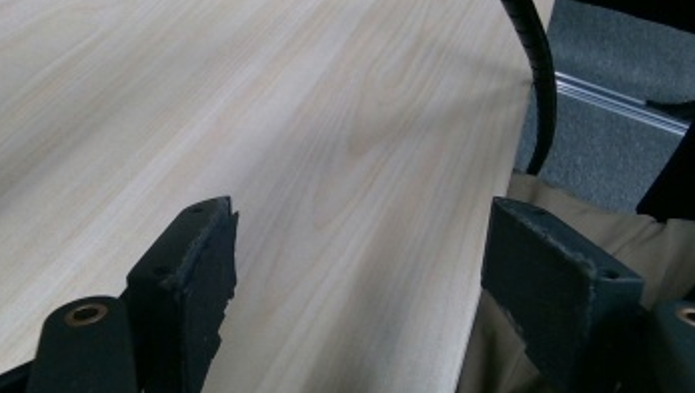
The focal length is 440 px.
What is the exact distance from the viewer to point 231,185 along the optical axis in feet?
0.603

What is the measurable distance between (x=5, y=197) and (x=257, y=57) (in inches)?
5.29

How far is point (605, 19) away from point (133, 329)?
1752mm

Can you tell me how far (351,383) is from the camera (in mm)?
144

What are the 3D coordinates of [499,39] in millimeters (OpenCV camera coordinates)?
(91, -94, 266)

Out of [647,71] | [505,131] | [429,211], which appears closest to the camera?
[429,211]

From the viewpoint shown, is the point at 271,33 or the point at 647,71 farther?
the point at 647,71

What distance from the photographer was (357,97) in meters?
0.223

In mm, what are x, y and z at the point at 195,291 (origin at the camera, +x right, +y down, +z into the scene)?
(-26, 16, 74)

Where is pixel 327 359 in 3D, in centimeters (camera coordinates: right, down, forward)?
(-0.7, 5.6, 14.8)

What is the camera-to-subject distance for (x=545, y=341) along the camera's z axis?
8.2 cm

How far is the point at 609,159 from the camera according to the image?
3.634 ft

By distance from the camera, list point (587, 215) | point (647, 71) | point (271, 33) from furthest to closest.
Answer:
point (647, 71) > point (587, 215) > point (271, 33)

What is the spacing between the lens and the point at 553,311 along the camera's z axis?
0.080m

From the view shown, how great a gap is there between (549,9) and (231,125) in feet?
0.740

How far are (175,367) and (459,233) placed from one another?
0.137 m

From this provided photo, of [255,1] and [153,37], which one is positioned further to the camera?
[255,1]

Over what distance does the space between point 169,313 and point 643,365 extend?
7.4 cm

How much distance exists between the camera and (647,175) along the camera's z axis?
1.093 meters

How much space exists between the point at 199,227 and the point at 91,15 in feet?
0.721

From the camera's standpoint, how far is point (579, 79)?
127.4cm

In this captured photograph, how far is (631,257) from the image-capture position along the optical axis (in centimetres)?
26.8

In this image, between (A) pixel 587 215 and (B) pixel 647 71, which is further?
(B) pixel 647 71
